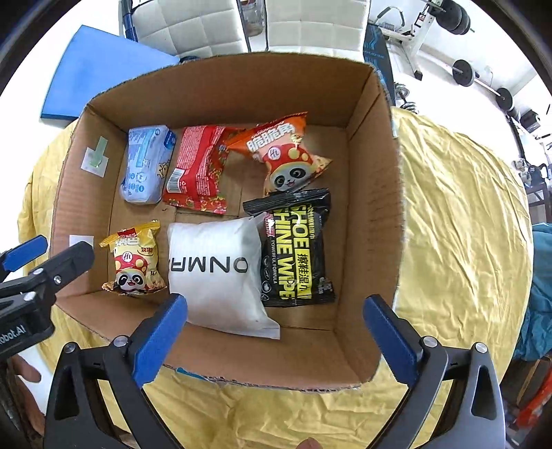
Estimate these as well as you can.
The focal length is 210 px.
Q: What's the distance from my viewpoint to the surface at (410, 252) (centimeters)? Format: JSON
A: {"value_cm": 21.2}
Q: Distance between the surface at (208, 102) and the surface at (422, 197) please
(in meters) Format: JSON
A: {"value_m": 0.272}
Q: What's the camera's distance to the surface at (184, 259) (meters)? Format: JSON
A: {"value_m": 0.168}
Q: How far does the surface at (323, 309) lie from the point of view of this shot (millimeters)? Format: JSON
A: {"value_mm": 205}
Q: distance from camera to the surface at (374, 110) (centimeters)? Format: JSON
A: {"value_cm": 13.6}
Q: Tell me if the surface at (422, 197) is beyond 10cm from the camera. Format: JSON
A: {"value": true}
